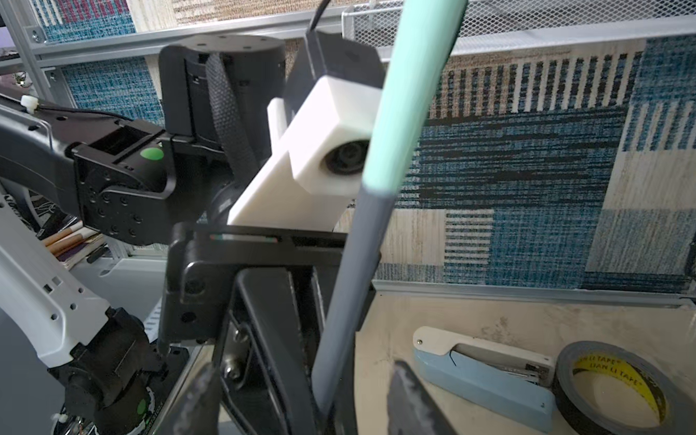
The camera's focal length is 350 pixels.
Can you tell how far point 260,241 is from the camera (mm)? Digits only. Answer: 149
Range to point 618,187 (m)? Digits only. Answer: 0.537
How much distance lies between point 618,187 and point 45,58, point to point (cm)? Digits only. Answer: 89.5
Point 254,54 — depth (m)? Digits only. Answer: 0.172
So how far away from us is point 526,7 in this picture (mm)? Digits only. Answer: 388
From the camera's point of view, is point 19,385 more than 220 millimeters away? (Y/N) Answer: Y
